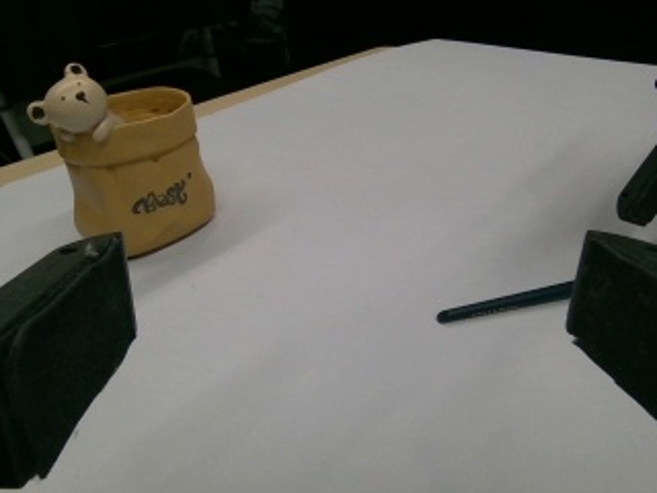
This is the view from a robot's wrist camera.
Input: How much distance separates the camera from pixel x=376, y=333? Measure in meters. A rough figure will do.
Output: It's 0.21 meters away.
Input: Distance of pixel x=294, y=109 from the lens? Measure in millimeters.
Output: Roughly 452 millimeters.
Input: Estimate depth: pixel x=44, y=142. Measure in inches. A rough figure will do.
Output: I'd say 58 inches.
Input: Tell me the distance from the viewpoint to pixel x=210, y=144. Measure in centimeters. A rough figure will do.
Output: The camera is 39 centimeters from pixel x=210, y=144.
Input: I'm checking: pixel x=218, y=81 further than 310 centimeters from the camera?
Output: No
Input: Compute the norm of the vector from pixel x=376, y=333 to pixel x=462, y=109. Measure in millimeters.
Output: Around 297 millimeters, point to point.
